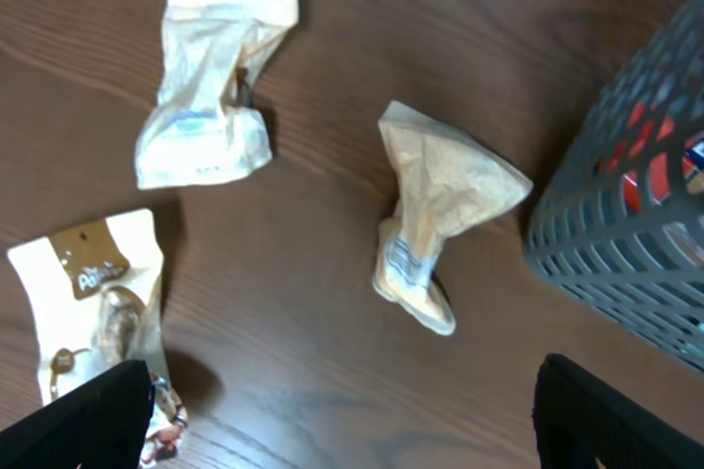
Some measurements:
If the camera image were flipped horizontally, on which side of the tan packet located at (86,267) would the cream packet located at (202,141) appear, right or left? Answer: left
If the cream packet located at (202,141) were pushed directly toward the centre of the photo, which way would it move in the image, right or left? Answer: right
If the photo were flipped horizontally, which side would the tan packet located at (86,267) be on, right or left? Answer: right
